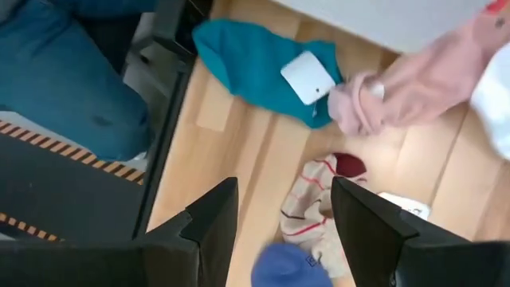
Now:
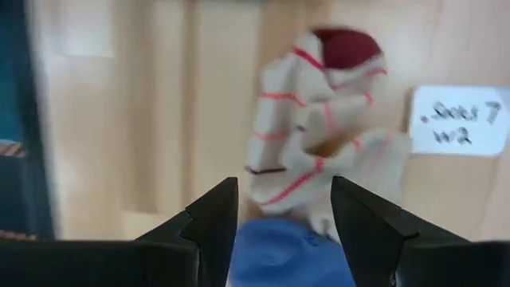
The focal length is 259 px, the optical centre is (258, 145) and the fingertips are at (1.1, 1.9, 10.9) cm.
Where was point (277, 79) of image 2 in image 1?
[312, 173]
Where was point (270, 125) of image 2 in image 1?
[302, 193]
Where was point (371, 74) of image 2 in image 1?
[358, 181]
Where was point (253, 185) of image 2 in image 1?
[285, 223]
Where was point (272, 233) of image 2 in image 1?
[288, 254]
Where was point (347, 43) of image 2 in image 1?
[349, 164]
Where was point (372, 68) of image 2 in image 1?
[360, 177]
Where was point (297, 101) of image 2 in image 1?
[320, 186]
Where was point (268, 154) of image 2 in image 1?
[298, 208]
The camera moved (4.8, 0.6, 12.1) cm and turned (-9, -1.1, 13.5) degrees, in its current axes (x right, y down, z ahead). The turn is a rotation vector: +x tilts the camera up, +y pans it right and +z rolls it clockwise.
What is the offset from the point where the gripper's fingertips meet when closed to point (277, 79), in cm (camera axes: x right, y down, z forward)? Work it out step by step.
Match in image 1: (312, 173)
Lens distortion: small
Corrected for the turn = (312, 173) rotated by (9, 1.1, -13.5) degrees = (317, 119)
Shift in x = 317 - 277 = 40 px
Pixels from centre = 317 - 258 = 59 px
Depth = (focal length · move right - pixels from centre · move ahead) / shift = (259 · 4.8 - 59 · 12.1) / 40 = (1243.2 - 713.9) / 40 = 529.3 / 40 = 13.2 cm
Right of the camera = (x - centre x) · depth / focal length = (277 - 258) · 13.2 / 259 = 1.0 cm
Down from the camera = (y - centre y) · depth / focal length = (79 - 145) · 13.2 / 259 = -3.4 cm
Offset = (right, down, depth) - fingertips = (1.0, -3.4, 13.2) - (1.1, 1.9, 10.9) = (-0.1, -5.3, 2.3) cm
Would the fingertips close on that exact spot? no
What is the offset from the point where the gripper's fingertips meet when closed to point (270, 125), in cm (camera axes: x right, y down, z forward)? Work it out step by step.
Match in image 1: (302, 193)
Lens distortion: small
Corrected for the turn = (302, 193) rotated by (9, 1.1, -13.5) degrees = (312, 140)
Shift in x = 312 - 270 = 42 px
Pixels from centre = 312 - 258 = 54 px
Depth = (focal length · move right - pixels from centre · move ahead) / shift = (259 · 4.8 - 54 · 12.1) / 42 = (1243.2 - 653.4) / 42 = 589.8 / 42 = 14.0 cm
Right of the camera = (x - centre x) · depth / focal length = (270 - 258) · 14.0 / 259 = 0.6 cm
Down from the camera = (y - centre y) · depth / focal length = (125 - 145) · 14.0 / 259 = -1.1 cm
Offset = (right, down, depth) - fingertips = (0.6, -1.1, 14.0) - (1.1, 1.9, 10.9) = (-0.5, -3.0, 3.1) cm
Would the fingertips close on that exact spot? no
